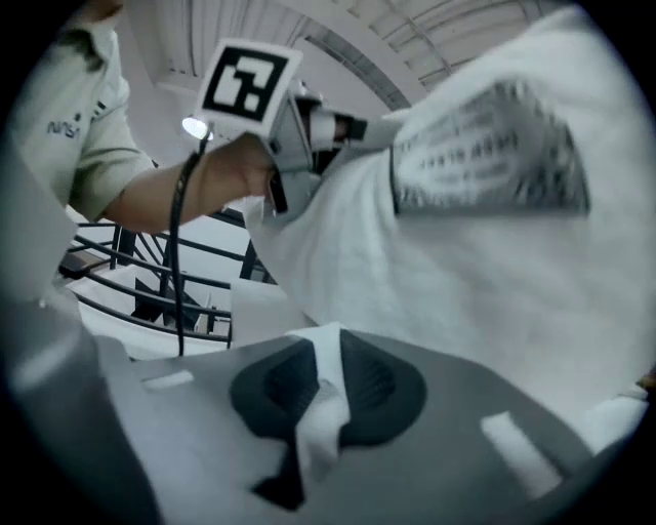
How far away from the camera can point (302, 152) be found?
0.440ft

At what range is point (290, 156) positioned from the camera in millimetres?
135

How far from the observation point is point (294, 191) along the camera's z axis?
0.175 metres

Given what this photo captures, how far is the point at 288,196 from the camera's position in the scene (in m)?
0.177
